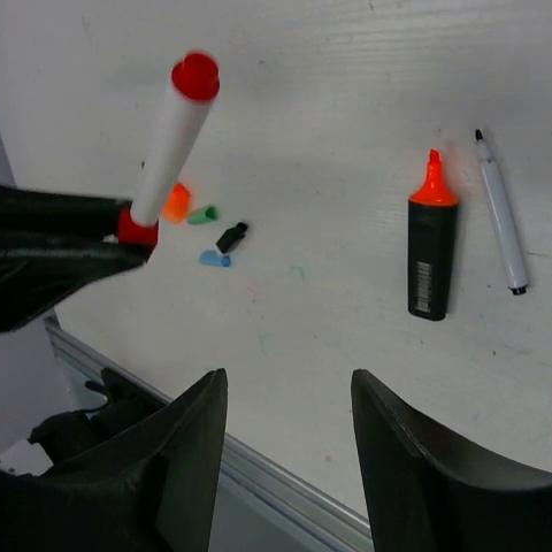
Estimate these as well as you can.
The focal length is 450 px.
will need to grip the highlighter, how wide is it
=> Close to 26 millimetres.
Let me know the length of the highlighter.
=> About 98 millimetres.
Out of the red cap at [196, 81] and the highlighter, which is closer in?
=> Going with the red cap.
